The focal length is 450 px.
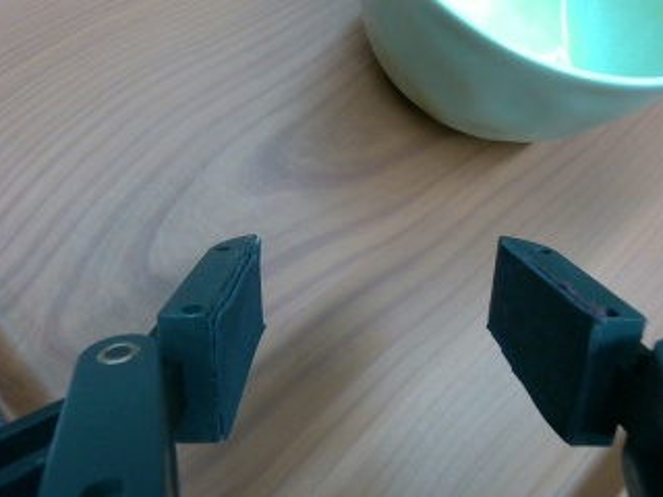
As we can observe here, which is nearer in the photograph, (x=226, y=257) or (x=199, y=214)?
(x=226, y=257)

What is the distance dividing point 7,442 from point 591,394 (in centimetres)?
8.8

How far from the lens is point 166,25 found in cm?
16.1

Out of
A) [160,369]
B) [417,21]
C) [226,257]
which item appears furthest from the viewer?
[417,21]

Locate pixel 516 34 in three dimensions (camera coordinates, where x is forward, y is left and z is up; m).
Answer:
(0.181, -0.075, 0.087)

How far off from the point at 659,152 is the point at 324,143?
14.1 centimetres

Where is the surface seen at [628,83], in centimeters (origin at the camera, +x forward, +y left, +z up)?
(10.4, -7.0, 3.9)

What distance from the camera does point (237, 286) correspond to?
0.083 metres

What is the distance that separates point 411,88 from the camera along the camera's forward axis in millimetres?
145

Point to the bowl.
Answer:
(558,63)

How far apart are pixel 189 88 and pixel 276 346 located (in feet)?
0.307

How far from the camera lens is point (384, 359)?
141 millimetres

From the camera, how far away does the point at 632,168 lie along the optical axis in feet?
0.589

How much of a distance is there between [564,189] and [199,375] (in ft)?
0.505

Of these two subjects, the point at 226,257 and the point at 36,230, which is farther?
the point at 36,230

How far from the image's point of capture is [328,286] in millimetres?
145

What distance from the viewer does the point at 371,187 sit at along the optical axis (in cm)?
15.7

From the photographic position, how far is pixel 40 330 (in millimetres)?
127
